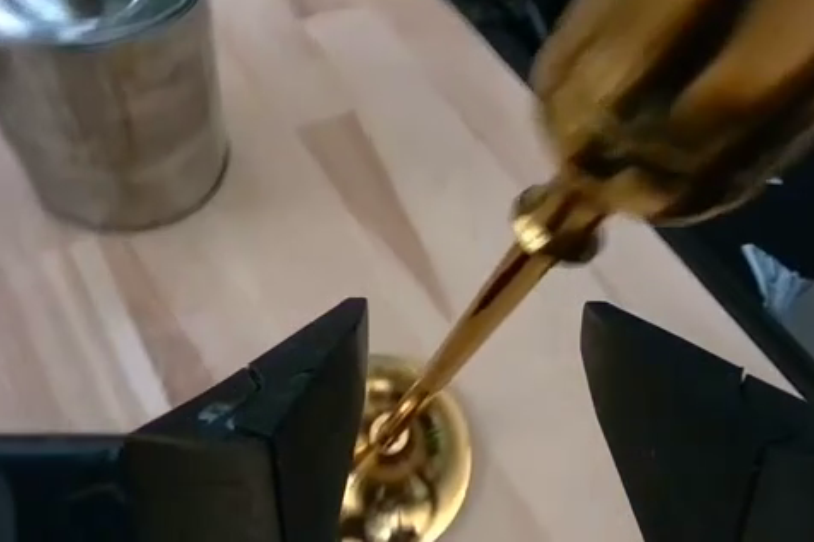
Q1. To slide the metal tin seen at column 69, row 4 to the nearest side edge of the photo, which way should it move, left or right?
a. left
b. right
A1. a

Q2. If the brass candle stick holder seen at column 737, row 29 swapped spots with whatever lies at the centre of the frame, would the centre item head right or left?
a. left
b. right
A2. b

